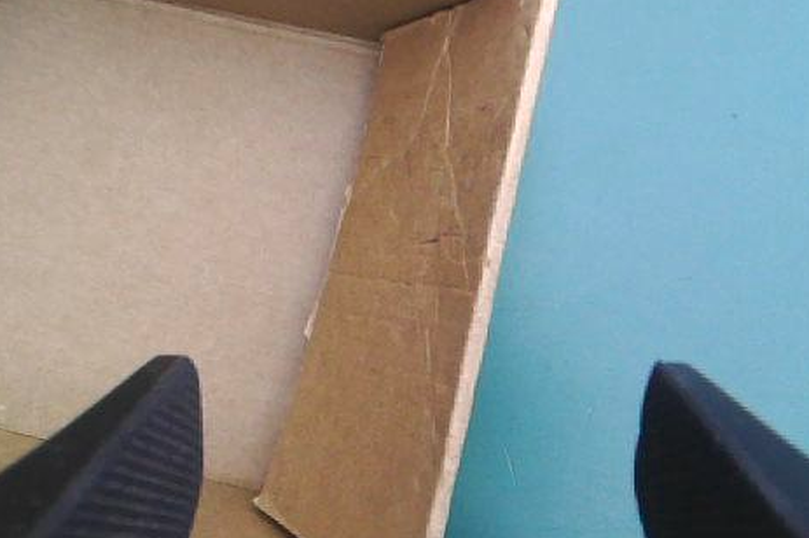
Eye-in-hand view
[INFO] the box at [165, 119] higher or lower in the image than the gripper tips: Higher
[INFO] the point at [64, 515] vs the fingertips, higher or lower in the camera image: Lower
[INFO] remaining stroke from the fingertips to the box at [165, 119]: 0.223 metres
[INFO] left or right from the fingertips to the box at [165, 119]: Left
